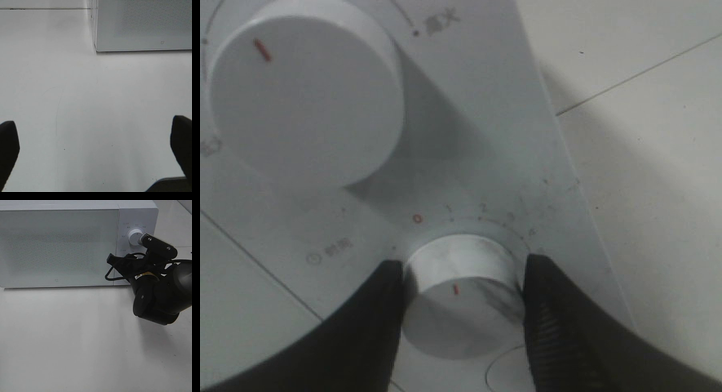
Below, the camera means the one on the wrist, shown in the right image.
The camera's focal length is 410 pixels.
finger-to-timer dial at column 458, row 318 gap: 1.0 cm
